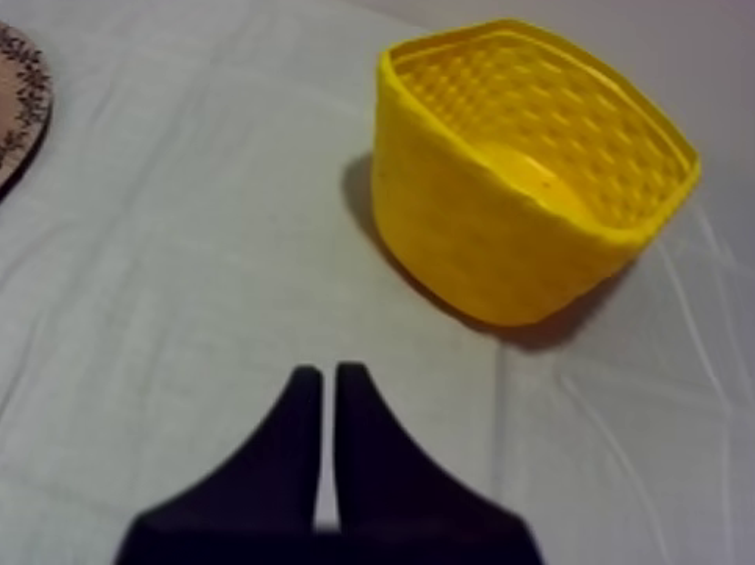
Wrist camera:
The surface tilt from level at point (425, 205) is 83°.
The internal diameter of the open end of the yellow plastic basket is 0.207 metres.
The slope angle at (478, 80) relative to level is 76°.
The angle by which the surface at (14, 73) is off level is 3°.
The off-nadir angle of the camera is 43°.
